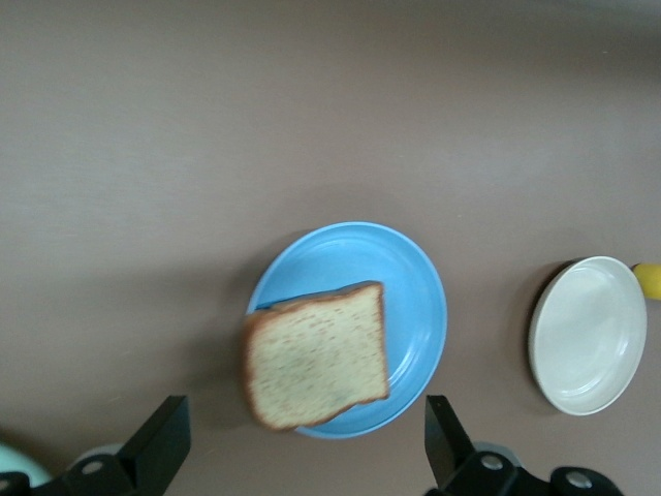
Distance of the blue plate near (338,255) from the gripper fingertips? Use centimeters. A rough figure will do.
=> Approx. 22 cm.
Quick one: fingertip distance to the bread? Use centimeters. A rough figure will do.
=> Approx. 17 cm.
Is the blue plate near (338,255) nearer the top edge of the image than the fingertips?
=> Yes.
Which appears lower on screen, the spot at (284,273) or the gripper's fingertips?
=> The gripper's fingertips.
